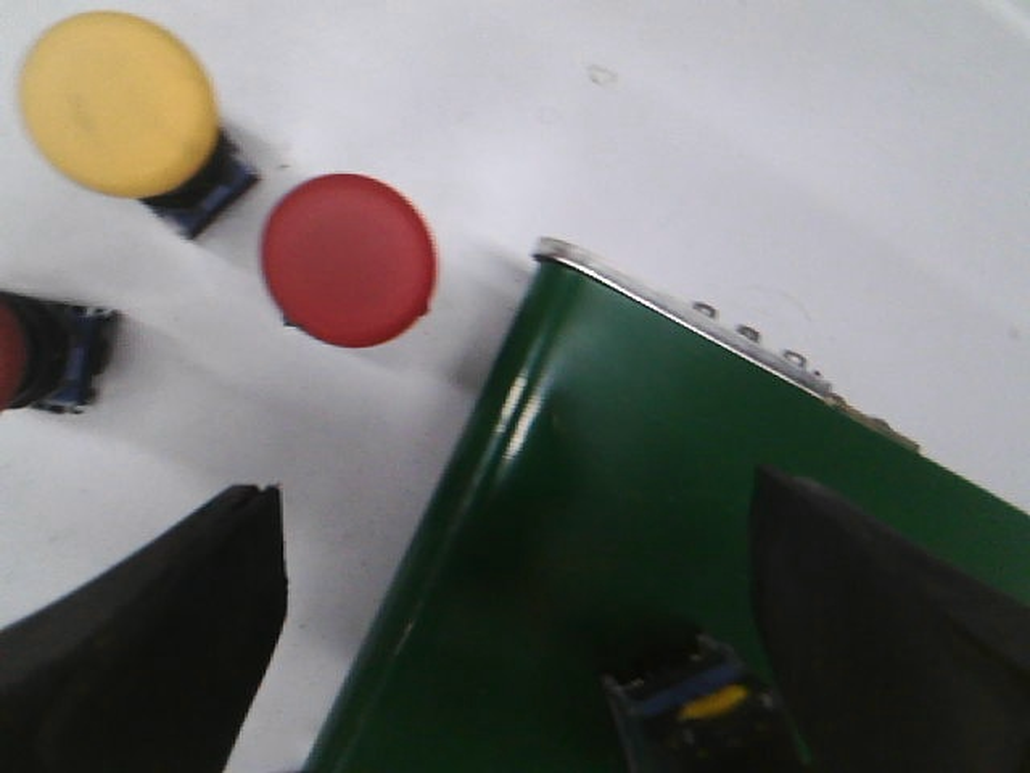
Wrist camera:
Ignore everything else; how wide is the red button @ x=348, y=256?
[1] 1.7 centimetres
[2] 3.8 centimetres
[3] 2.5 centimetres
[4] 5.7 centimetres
2
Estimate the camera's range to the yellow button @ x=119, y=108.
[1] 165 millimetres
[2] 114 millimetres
1
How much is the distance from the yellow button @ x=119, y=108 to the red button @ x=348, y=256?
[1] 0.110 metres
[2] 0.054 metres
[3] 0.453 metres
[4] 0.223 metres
2
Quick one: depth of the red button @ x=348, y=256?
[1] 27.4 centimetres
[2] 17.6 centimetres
2
